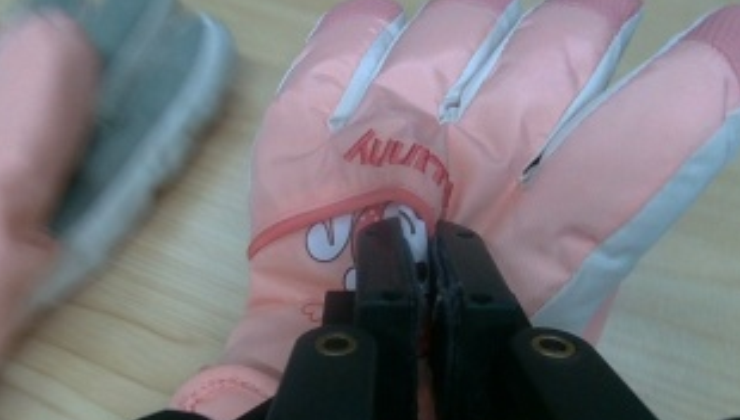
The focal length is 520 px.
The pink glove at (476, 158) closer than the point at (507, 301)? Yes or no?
No.
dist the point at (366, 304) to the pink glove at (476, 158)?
5.6 cm.
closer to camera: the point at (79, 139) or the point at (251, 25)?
The point at (79, 139).
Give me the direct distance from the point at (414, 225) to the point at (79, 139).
10.6 cm.
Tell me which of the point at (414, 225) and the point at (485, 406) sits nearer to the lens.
The point at (485, 406).
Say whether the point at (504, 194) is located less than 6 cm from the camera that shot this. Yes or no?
No.
